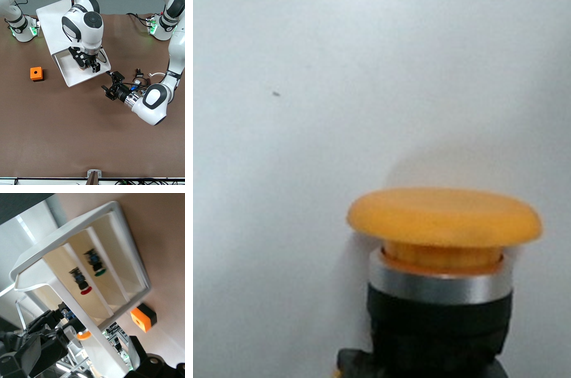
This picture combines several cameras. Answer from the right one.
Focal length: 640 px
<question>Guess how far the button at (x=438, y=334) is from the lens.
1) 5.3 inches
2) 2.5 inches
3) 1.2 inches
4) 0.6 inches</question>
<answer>1</answer>
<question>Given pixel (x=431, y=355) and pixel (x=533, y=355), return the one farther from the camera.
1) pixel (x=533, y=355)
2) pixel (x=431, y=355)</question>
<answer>1</answer>
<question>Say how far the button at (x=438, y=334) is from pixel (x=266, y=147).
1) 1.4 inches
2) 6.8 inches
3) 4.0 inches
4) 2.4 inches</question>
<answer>4</answer>
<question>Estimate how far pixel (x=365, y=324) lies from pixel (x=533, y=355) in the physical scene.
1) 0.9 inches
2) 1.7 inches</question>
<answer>2</answer>
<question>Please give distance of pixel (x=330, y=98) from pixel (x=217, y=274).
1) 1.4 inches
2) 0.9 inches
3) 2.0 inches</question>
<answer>3</answer>
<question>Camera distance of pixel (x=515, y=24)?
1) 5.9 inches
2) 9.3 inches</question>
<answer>1</answer>
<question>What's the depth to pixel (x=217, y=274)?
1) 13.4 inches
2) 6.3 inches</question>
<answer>2</answer>
